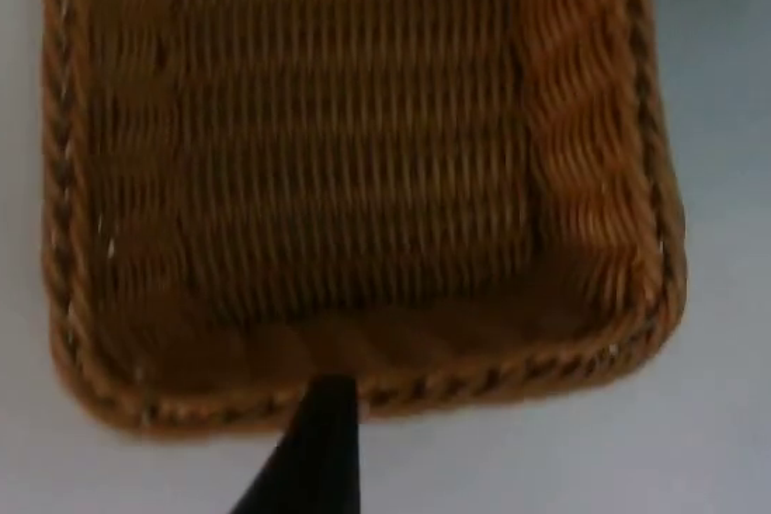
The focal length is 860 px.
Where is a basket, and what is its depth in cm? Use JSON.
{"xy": [354, 135], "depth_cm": 32.0}
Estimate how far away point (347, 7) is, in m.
0.325
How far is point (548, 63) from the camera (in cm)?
30.2
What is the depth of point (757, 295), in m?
0.321
